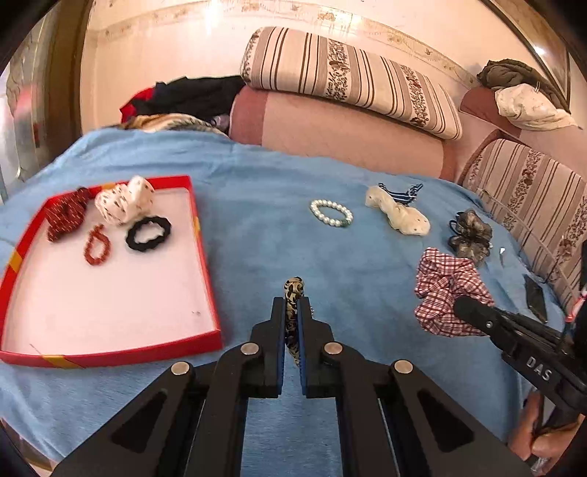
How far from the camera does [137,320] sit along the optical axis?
14.8cm

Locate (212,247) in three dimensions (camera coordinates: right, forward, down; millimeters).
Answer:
(-89, 242, 2)

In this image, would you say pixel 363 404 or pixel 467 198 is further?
pixel 467 198

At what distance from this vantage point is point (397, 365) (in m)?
0.066

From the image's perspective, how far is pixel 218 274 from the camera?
0.214 m

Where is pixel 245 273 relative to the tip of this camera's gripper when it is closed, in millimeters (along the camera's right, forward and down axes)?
(-46, 94, -7)

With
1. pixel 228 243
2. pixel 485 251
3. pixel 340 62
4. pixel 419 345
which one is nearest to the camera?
pixel 419 345

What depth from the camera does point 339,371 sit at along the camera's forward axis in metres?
0.068

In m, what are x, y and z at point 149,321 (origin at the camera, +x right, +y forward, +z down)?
(-0.117, 0.152, 0.062)

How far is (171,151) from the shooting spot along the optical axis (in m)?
0.441

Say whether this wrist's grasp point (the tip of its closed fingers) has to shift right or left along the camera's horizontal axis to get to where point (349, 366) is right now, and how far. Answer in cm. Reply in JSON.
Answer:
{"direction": "right", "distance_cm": 2.0}

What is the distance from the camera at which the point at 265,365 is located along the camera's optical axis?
2.91 inches

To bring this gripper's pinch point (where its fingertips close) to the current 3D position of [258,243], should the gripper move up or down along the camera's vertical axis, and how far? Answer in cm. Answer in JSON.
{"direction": "up", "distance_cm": 3.7}

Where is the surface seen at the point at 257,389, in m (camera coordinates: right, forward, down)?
(-0.012, 0.066, 0.050)

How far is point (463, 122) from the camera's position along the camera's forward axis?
2.196 feet

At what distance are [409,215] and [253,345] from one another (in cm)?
35.4

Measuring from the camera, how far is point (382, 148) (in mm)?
615

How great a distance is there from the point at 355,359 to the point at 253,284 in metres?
0.156

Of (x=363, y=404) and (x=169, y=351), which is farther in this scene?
(x=169, y=351)

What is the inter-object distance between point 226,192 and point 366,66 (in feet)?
2.011

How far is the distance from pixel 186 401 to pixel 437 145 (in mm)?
890

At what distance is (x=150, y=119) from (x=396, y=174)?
814 mm

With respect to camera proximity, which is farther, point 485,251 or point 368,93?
point 368,93

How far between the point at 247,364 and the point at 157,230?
0.729ft

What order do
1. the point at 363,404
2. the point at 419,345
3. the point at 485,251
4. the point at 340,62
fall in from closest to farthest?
the point at 363,404
the point at 419,345
the point at 485,251
the point at 340,62

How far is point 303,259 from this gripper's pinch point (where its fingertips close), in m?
0.130

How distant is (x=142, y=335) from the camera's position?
14.0 cm
